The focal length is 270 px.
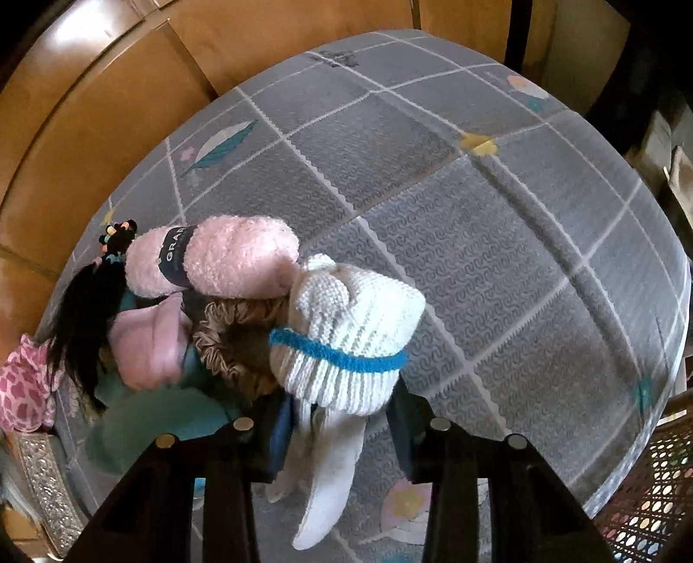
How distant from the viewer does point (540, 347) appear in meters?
0.106

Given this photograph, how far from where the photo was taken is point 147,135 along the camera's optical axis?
226 millimetres

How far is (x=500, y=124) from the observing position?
14.5 centimetres

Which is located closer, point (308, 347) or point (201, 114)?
point (308, 347)

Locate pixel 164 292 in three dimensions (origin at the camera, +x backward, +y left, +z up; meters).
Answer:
(-0.131, 0.102, 0.006)

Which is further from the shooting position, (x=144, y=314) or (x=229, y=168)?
(x=229, y=168)

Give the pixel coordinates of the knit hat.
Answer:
[351, 342]

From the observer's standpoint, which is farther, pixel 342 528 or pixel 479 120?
pixel 479 120

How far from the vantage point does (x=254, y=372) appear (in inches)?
4.73

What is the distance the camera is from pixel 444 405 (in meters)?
0.111

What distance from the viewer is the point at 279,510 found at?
4.42 inches

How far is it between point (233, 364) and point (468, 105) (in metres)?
0.250

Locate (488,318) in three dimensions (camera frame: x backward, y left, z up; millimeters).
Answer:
(-117, -73, -8)

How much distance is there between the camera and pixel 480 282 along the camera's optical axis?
12.2 centimetres

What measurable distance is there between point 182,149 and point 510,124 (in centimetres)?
30.6

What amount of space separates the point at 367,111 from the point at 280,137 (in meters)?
0.072

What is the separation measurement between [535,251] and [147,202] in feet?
1.038

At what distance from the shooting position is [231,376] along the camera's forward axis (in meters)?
0.115
